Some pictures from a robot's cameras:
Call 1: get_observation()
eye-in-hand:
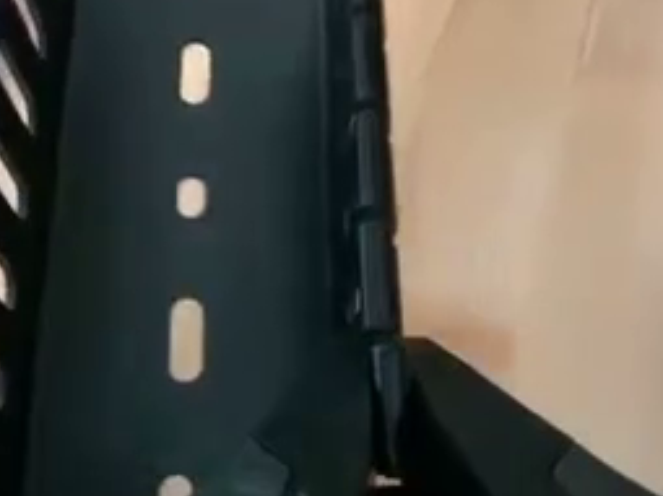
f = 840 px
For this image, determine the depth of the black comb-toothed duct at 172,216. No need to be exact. about 6 in
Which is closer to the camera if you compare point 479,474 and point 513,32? point 479,474
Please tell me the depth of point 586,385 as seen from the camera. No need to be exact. about 9 in
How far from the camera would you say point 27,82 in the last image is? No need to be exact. about 5 in
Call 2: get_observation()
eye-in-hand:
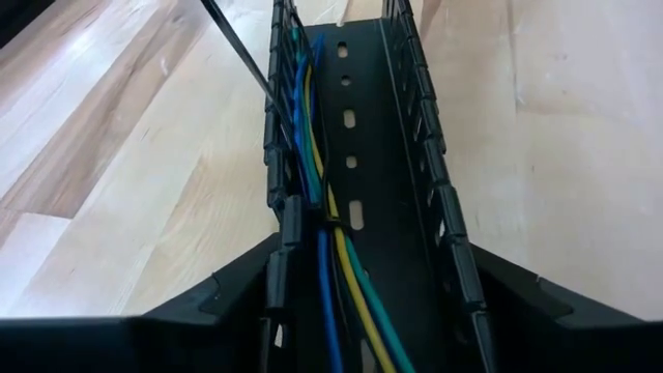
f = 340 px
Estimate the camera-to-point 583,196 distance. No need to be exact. about 5 in
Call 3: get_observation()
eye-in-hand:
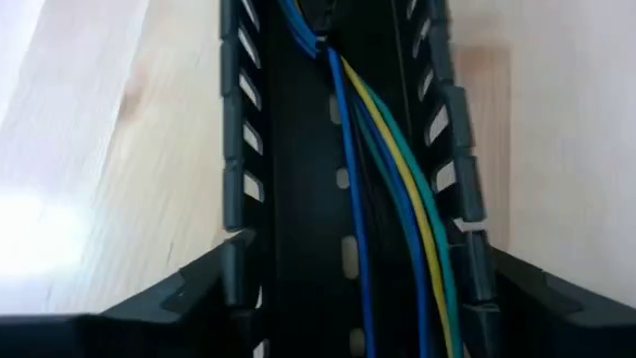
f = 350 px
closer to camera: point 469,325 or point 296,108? point 469,325
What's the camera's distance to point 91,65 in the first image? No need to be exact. about 6 in
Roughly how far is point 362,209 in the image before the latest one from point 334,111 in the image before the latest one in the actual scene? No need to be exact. about 2 in
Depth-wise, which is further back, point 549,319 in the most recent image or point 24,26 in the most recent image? point 24,26 in the most recent image
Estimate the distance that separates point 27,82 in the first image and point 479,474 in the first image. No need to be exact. about 4 in
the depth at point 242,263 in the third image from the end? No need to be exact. about 5 in
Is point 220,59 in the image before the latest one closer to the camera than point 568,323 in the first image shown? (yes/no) yes
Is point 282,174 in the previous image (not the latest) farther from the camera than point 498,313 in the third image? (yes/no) yes
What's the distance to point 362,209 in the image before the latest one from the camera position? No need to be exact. about 5 in
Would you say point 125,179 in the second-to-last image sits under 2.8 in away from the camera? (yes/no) no
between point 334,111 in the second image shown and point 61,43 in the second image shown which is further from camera point 61,43 in the second image shown
